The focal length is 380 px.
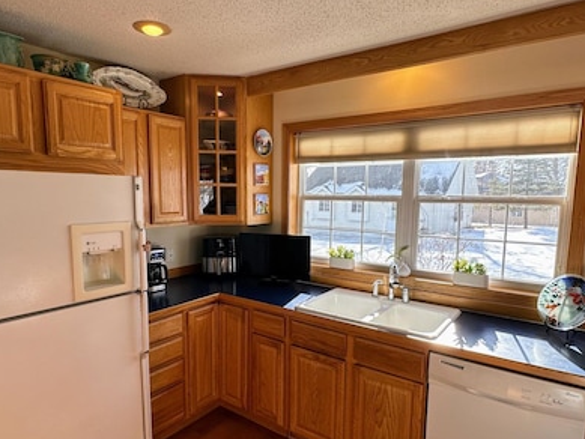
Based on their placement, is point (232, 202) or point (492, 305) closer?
point (492, 305)

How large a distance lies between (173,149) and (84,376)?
5.12ft

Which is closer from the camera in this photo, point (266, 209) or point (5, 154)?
point (5, 154)

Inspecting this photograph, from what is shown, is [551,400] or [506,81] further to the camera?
[506,81]

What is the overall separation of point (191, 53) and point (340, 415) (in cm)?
229

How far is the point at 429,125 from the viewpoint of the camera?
2.45m

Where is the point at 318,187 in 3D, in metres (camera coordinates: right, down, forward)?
(0.19, -0.24, 3.02)

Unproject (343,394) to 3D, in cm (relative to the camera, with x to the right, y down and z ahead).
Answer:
(28, 98, 209)

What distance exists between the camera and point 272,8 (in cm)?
180

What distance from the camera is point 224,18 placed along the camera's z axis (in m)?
1.88

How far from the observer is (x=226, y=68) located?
8.65 feet

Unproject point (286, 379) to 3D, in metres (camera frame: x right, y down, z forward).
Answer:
(-0.04, 0.99, 2.30)

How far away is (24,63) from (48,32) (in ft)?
0.98

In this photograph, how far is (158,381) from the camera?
222cm

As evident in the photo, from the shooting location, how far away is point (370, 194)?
9.10 ft

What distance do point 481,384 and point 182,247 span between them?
2287 millimetres

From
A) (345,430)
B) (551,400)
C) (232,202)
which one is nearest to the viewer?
(551,400)

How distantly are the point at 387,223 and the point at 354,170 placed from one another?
0.46 metres

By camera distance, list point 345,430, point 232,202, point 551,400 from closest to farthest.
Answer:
point 551,400 → point 345,430 → point 232,202

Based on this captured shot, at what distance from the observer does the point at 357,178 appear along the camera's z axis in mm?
2833

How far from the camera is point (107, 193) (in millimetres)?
1715

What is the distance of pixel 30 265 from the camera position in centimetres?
147

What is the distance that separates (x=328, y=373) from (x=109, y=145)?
175cm
